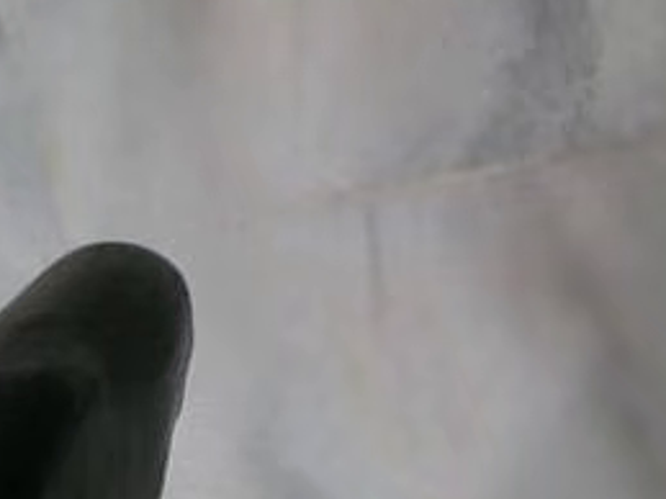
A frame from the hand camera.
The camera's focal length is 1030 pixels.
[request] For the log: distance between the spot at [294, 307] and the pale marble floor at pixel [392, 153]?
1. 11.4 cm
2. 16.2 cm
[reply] 1
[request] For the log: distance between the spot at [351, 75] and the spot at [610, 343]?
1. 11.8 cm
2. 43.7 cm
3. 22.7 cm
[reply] 3
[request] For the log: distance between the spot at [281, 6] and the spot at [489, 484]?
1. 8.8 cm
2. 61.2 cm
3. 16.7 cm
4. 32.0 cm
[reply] 4
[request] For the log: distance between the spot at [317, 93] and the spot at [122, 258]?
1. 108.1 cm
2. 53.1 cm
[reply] 2
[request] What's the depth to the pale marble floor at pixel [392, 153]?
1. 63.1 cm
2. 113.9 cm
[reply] 1
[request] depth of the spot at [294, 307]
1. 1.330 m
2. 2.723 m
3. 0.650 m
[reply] 3
